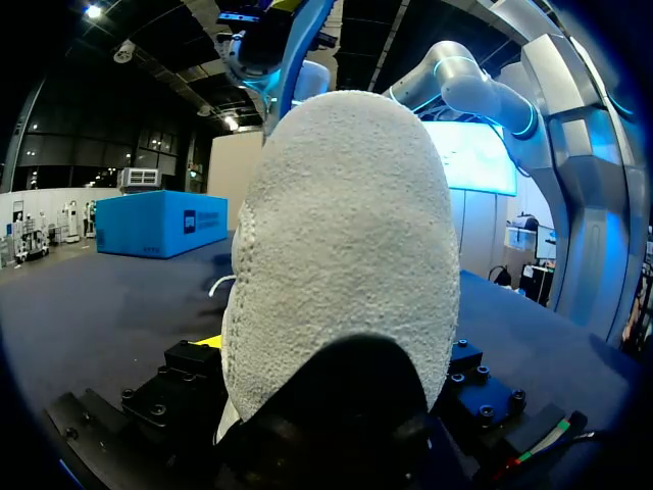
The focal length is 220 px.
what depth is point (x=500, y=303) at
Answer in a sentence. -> It's about 223 millimeters away.
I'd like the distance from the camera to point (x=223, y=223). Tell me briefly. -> Approximately 671 millimeters.
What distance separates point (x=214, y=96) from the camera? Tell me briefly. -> Somewhere near 4114 millimeters.
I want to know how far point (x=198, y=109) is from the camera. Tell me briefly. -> 4342 millimeters.
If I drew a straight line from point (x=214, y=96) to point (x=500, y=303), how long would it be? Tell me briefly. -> Estimated: 6533 millimeters.
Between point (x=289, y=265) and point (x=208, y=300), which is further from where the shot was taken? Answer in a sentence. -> Point (x=208, y=300) is further.
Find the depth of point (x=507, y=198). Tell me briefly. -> Roughly 2116 millimeters.
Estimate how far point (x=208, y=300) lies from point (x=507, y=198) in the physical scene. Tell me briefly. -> roughly 3349 millimeters
